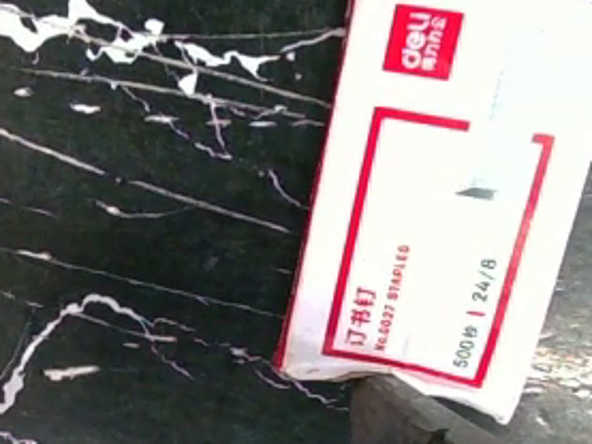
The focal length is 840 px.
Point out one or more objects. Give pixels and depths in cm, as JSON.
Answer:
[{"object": "small red-and-white cardboard staple box", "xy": [449, 214], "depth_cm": 13.5}]

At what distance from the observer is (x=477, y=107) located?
5.15 inches

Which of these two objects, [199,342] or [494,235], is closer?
[494,235]

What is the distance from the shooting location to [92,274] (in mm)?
154

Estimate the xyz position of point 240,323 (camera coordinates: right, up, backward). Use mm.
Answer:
(-10, -19, -154)

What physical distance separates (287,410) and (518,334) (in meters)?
0.045

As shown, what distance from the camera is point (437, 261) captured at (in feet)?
0.448

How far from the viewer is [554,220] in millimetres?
134

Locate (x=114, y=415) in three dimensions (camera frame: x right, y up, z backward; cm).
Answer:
(-3.6, -3.8, -16.0)

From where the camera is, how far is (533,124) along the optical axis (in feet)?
0.429

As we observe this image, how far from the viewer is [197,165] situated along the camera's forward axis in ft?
0.486

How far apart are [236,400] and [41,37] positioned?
76 mm

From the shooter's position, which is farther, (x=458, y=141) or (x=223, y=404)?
(x=223, y=404)

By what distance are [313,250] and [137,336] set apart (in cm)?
4.1

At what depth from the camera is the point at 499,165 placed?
0.132 meters

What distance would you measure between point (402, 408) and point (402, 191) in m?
0.034

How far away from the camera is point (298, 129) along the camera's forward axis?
145 mm
